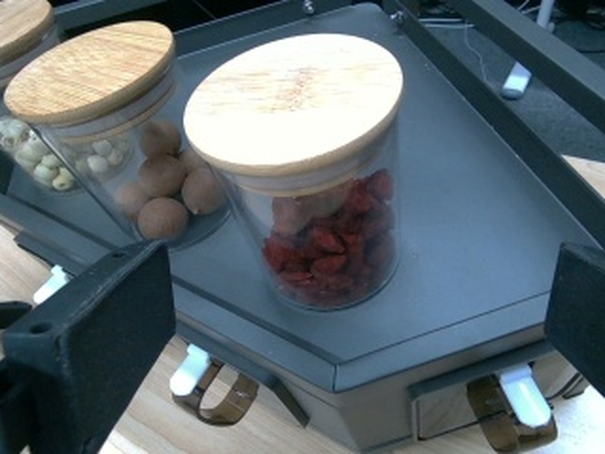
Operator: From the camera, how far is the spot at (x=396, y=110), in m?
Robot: From where the picture was taken, the spot at (x=396, y=110) is about 0.111 m away.
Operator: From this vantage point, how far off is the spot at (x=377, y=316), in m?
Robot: The spot at (x=377, y=316) appears at a camera distance of 0.165 m.
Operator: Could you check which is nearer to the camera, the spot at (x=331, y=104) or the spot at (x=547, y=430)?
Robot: Weighing the spot at (x=331, y=104) against the spot at (x=547, y=430) for camera distance, the nearer is the spot at (x=331, y=104).
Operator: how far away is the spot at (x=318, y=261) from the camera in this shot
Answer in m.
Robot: The spot at (x=318, y=261) is at a depth of 0.146 m.
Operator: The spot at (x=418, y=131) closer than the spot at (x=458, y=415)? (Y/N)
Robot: N
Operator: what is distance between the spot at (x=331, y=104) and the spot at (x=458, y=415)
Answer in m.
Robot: A straight line from the spot at (x=331, y=104) to the spot at (x=458, y=415) would be 0.159 m long.
